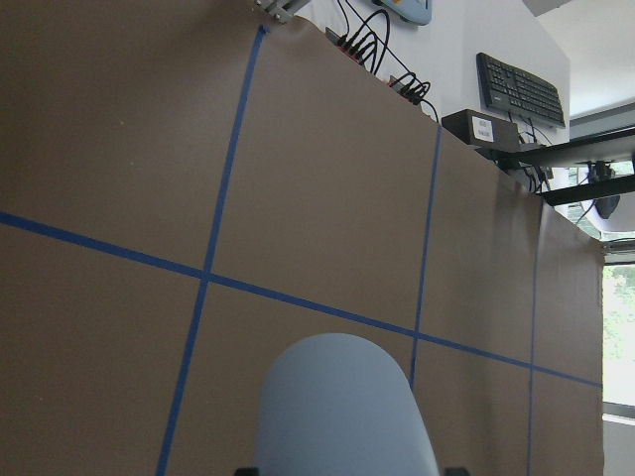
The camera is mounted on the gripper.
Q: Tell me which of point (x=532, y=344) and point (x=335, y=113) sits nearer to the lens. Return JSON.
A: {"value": "point (x=335, y=113)"}
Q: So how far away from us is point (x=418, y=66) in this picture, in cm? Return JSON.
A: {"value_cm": 100.4}
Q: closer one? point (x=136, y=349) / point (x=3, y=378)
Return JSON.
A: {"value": "point (x=3, y=378)"}
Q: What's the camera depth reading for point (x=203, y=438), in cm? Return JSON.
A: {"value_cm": 52.2}
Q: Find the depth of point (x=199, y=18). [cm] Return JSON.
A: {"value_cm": 56.9}
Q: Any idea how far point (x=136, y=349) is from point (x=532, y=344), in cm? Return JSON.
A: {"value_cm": 86.3}
